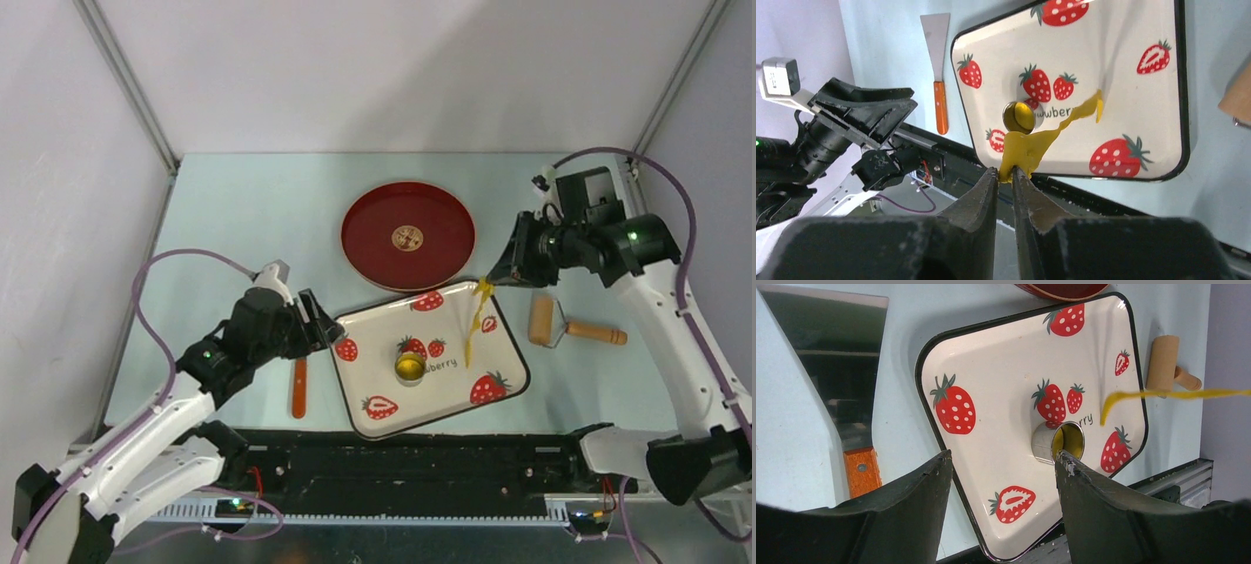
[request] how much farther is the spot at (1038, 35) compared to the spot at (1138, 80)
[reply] Depth difference is 5.5 cm.
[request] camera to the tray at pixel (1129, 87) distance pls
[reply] Depth: 32.5 cm.
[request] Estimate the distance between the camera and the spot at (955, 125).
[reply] Estimated at 54.3 cm.
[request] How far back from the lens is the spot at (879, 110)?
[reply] Maybe 34.5 cm.
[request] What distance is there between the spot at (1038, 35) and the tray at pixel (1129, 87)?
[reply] ~14.9 cm
